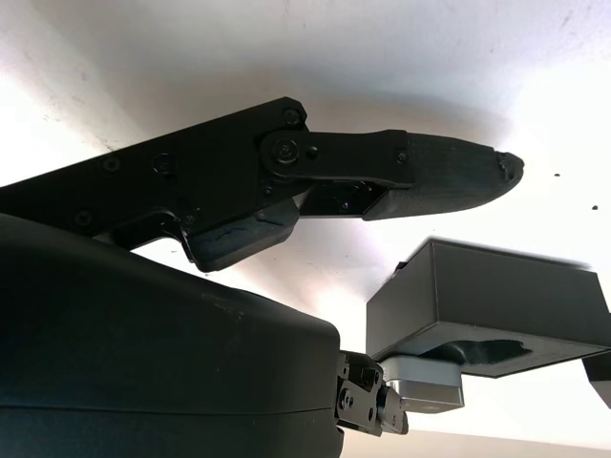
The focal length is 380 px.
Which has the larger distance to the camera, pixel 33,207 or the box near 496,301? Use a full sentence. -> When pixel 33,207 and the box near 496,301 are compared by camera distance, the farther is the box near 496,301.
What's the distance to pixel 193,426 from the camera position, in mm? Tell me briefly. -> The camera is separated from pixel 193,426 by 62 mm.
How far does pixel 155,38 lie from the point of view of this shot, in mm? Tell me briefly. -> Pixel 155,38 sits 102 mm from the camera.
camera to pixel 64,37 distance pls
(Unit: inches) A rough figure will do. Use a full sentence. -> From where the picture was taken, pixel 64,37 is about 4 in away.
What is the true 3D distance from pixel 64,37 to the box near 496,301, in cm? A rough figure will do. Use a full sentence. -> The box near 496,301 lies at a distance from pixel 64,37 of about 18 cm.
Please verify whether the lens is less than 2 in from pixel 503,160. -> No.
